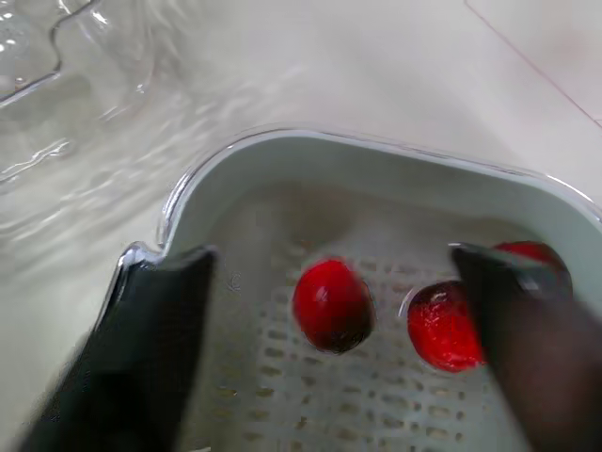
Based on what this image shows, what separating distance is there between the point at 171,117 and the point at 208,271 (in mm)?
136

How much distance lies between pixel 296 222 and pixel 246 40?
12.6 cm

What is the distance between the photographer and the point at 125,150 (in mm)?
193

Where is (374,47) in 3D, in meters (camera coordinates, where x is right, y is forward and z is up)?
(0.044, 0.221, 0.108)

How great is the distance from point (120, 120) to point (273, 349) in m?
0.15

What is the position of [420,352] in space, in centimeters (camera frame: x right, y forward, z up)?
(4.2, 12.8, -4.4)

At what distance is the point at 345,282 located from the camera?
0.400ft

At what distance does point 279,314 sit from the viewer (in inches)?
6.06

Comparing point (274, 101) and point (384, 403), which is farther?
point (274, 101)

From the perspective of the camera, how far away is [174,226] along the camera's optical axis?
105 mm

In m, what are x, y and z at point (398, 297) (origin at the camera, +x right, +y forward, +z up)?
(0.041, 0.156, -0.030)

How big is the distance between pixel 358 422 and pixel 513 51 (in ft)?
0.75

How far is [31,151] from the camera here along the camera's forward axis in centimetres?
19.2

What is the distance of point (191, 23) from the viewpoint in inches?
8.60

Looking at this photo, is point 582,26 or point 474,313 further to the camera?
point 582,26

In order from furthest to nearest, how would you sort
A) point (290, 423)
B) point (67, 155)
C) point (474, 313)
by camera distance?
point (67, 155) > point (290, 423) > point (474, 313)

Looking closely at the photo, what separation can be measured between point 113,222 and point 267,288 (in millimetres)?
88

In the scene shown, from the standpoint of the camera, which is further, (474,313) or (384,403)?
(384,403)

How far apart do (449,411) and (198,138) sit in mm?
174

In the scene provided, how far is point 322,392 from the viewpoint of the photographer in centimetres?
14.7

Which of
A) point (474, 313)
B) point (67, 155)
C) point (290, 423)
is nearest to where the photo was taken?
point (474, 313)

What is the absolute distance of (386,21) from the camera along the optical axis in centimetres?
22.7

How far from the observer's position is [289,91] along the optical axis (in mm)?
208
